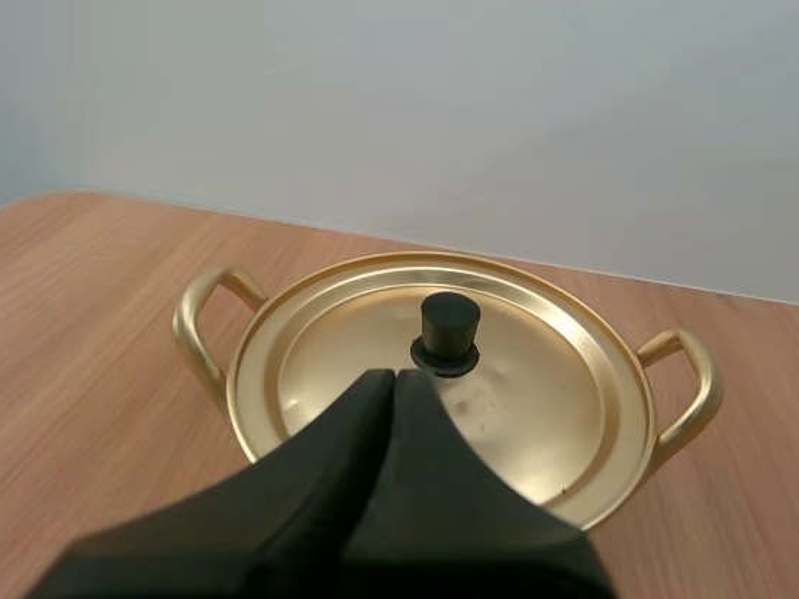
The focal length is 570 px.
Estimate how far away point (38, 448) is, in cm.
25.2
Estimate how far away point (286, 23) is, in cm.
36.6
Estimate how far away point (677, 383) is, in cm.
34.6
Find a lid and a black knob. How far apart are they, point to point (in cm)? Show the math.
Lid: pixel (547, 396), depth ≈ 22.1 cm
Black knob: pixel (444, 348), depth ≈ 21.8 cm
Gap across the image ≈ 4.5 cm
Depth gap = 22.1 − 21.8 = 0.3 cm
Straight-line distance = √(gap across the image² + depth gap²) = √(4.5² + 0.3²) = 4.5 cm
